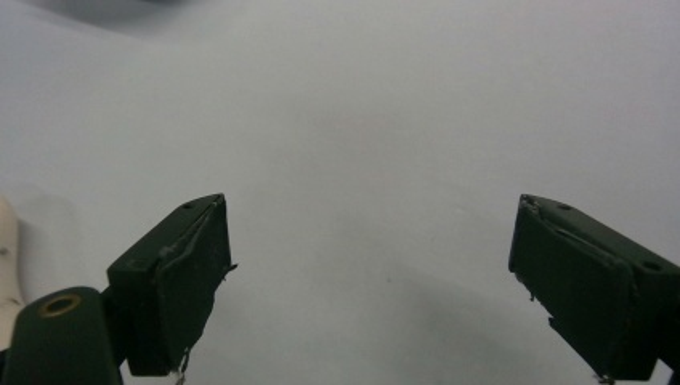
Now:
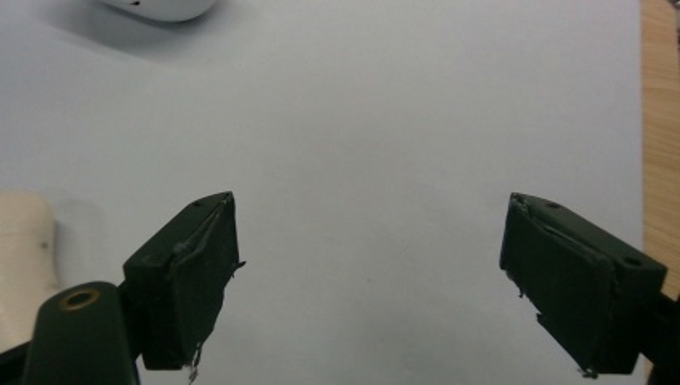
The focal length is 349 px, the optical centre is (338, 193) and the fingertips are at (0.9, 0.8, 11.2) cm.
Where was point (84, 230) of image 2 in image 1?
[55, 230]
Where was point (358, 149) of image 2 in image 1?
[364, 133]
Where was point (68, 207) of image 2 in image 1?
[37, 205]
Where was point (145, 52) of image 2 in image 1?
[125, 26]
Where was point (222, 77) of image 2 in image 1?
[211, 52]
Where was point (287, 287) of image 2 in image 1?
[285, 291]
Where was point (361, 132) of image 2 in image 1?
[367, 112]
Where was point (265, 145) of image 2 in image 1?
[259, 130]
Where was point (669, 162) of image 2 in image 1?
out of view
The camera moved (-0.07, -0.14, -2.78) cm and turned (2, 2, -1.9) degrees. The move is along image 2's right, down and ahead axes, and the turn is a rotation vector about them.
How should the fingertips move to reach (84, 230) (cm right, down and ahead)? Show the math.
Match in image 1: (55, 230)
Lens distortion: small
Without the rotation = (55, 230) rotated by (-2, -2, 1.9) degrees = (32, 234)
Parallax in x = 32 - 84 = -52 px
Pixels from centre = 32 - 338 = -306 px
Depth = (focal length × move right - pixels from centre × move ahead) / parallax = (349 × (-0.07) - (-306) × (-2.78)) / (-52) = (-24.43 - 850.68) / (-52) = -875.11 / (-52) = 16.8 cm
Right of the camera ≈ -12.4 cm
Down from the camera ≈ 1.8 cm
From the fingertips = (right, down, depth) - fingertips = (-12.4, 1.8, 16.8) - (0.9, 0.8, 11.2) = (-13.3, 1.0, 5.6) cm
Is that point where the fingertips would close? no
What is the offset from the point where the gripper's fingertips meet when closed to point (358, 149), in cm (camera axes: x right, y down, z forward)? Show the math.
Match in image 1: (364, 133)
Lens distortion: small
Without the rotation = (364, 133) rotated by (-2, -2, 1.9) degrees = (353, 146)
Parallax in x = 353 - 358 = -5 px, too small to triangulate
Depth ≈ 20.0 cm
Right of the camera = (x - centre x) × depth / focal length = (358 - 338) × 20.0 / 349 = 1.1 cm
Down from the camera = (y - centre y) × depth / focal length = (149 - 193) × 20.0 / 349 = -2.5 cm
From the fingertips = (right, down, depth) - fingertips = (1.1, -2.5, 20.0) - (0.9, 0.8, 11.2) = (0.2, -3.3, 8.8) cm
Is that point where the fingertips would close? no
